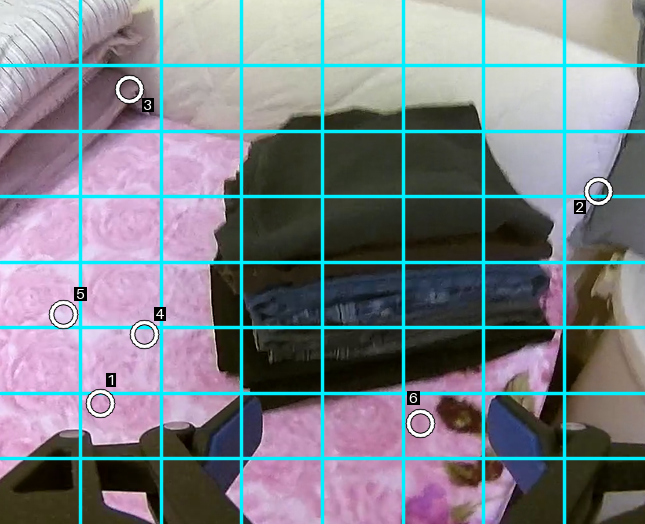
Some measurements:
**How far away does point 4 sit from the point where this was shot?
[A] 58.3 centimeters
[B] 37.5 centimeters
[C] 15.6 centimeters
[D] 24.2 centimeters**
A

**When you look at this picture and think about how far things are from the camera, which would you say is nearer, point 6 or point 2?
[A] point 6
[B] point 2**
A

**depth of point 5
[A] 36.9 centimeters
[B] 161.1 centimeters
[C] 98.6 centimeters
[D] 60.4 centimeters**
D

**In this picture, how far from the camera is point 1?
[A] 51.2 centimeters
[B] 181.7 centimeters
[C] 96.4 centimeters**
A

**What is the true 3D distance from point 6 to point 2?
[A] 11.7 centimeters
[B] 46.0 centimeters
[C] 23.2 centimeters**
B

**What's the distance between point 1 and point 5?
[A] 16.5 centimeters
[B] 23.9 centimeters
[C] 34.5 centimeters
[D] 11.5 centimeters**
A

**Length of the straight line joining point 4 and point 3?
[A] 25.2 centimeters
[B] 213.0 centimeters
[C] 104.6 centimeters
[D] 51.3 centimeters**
D

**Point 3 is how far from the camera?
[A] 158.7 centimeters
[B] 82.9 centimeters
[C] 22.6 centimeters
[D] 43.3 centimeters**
B

